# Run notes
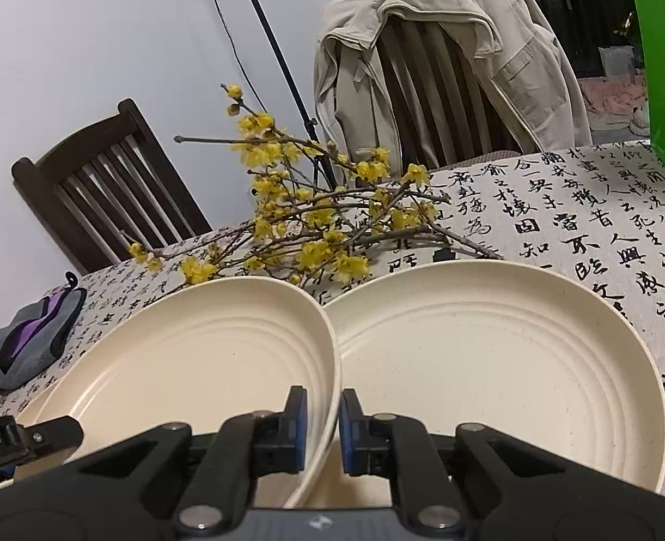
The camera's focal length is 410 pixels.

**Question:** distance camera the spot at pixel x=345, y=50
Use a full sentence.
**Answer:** From the lens, the spot at pixel x=345, y=50 is about 85.0 cm away.

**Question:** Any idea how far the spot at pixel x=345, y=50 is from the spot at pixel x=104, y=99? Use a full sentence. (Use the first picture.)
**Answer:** distance from the spot at pixel x=345, y=50 to the spot at pixel x=104, y=99 is roughly 60.4 cm

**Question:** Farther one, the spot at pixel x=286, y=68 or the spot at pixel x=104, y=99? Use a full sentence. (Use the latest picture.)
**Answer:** Of the spot at pixel x=286, y=68 and the spot at pixel x=104, y=99, the one sitting further away is the spot at pixel x=286, y=68.

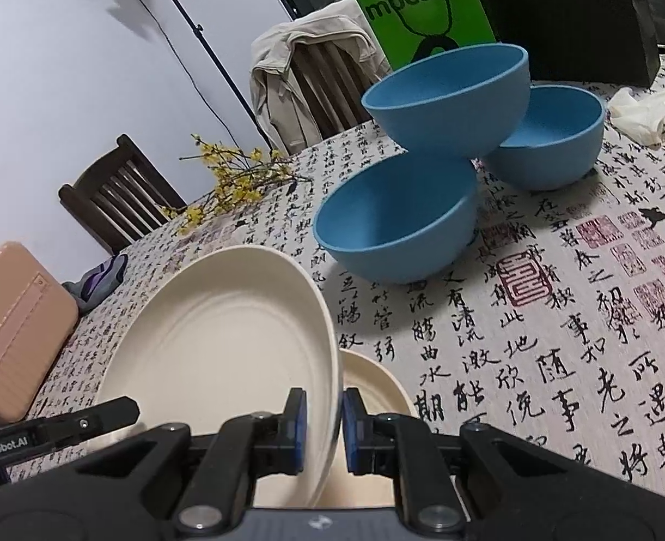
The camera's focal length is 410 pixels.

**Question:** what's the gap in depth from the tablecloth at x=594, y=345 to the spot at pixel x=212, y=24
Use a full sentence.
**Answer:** The spot at pixel x=212, y=24 is farther from the camera than the tablecloth at x=594, y=345 by 135.5 cm.

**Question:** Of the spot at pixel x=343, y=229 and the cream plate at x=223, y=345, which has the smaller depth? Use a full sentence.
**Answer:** Checking the spot at pixel x=343, y=229 against the cream plate at x=223, y=345, the one with less depth is the cream plate at x=223, y=345.

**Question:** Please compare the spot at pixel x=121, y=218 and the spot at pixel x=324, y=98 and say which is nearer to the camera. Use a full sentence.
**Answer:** Between the spot at pixel x=121, y=218 and the spot at pixel x=324, y=98, the lens is nearest to the spot at pixel x=121, y=218.

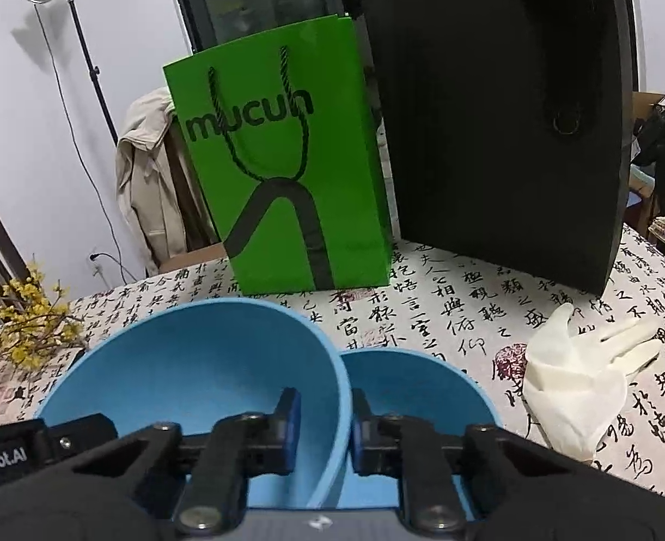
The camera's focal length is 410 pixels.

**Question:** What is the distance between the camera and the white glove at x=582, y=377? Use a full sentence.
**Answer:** In camera coordinates, the white glove at x=582, y=377 has a depth of 24.4 cm.

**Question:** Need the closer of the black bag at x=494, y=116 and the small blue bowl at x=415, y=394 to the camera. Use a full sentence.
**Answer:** Out of the black bag at x=494, y=116 and the small blue bowl at x=415, y=394, closest to the camera is the small blue bowl.

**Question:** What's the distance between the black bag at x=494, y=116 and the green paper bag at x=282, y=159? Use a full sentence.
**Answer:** The vector from the black bag at x=494, y=116 to the green paper bag at x=282, y=159 has a length of 20.2 cm.

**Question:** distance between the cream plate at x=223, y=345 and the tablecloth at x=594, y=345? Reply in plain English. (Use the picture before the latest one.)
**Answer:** Straight-line distance, the cream plate at x=223, y=345 to the tablecloth at x=594, y=345: 23.5 cm.

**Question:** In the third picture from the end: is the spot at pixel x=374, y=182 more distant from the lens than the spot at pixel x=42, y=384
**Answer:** nope

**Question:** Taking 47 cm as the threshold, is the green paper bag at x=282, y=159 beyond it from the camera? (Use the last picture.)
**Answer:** nope

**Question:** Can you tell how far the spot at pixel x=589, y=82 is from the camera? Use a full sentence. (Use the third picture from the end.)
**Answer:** The photo places the spot at pixel x=589, y=82 at a depth of 258.1 cm.

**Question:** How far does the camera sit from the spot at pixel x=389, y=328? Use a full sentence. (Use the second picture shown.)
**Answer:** The range from the camera to the spot at pixel x=389, y=328 is 33.3 cm.

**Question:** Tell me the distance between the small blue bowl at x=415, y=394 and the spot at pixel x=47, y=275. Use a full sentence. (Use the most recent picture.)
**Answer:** The spot at pixel x=47, y=275 lies at a distance from the small blue bowl at x=415, y=394 of about 147.6 cm.

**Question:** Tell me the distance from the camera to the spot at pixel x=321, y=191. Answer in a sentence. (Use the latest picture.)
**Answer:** The camera's distance to the spot at pixel x=321, y=191 comes out to 38.3 cm.

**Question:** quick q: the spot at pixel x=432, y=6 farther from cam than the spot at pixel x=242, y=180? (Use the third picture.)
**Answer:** nope

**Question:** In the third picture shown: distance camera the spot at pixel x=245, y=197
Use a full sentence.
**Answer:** The spot at pixel x=245, y=197 has a depth from the camera of 39.9 cm.

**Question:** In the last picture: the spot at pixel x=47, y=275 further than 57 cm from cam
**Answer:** yep

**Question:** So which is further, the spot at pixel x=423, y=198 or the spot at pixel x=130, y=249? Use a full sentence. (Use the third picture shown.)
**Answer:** Between the spot at pixel x=423, y=198 and the spot at pixel x=130, y=249, the greater distance from the camera belongs to the spot at pixel x=130, y=249.

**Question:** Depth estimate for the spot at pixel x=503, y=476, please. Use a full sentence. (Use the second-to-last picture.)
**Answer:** From the lens, the spot at pixel x=503, y=476 is about 6.2 cm away.

